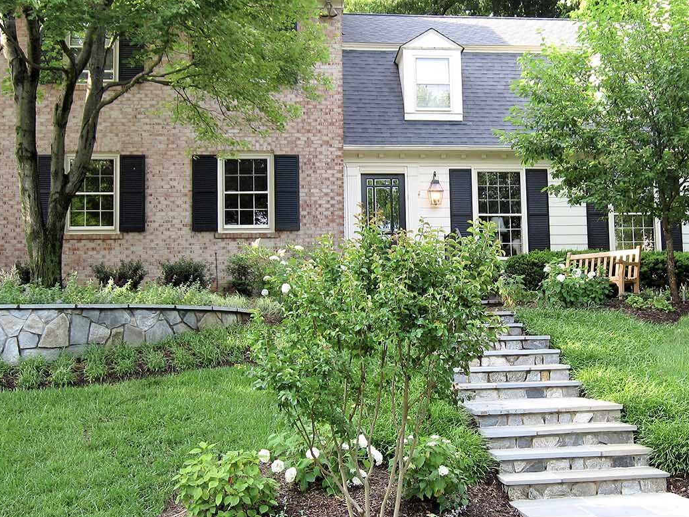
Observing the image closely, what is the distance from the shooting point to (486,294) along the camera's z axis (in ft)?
13.4

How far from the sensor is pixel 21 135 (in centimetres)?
955

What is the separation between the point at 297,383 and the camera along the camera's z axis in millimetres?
3781

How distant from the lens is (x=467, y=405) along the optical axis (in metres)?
6.07

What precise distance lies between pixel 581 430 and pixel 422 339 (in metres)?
2.34

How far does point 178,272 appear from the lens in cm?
1273

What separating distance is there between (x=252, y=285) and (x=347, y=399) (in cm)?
823

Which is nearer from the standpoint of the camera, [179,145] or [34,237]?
[34,237]

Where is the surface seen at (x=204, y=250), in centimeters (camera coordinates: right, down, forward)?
(-253, -14, 1321)

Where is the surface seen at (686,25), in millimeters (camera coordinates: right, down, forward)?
(4751, -3238, 9583)

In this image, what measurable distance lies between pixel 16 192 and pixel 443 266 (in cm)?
1138

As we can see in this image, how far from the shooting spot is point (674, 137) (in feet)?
30.6

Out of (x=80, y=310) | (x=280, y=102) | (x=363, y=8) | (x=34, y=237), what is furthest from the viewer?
(x=363, y=8)

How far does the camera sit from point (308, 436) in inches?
168

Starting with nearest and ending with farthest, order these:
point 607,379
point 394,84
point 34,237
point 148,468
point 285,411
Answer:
point 285,411 → point 148,468 → point 607,379 → point 34,237 → point 394,84

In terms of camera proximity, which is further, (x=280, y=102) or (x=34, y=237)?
(x=280, y=102)

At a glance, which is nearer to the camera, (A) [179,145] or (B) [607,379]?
(B) [607,379]

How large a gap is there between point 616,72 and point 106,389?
7.79 metres

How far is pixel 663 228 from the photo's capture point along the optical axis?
10728 millimetres

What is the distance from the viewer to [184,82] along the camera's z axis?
37.1 ft

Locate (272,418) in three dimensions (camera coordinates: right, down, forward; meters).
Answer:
(-0.59, 1.31, 5.83)

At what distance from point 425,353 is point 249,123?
7.99 meters

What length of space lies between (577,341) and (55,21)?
6666mm
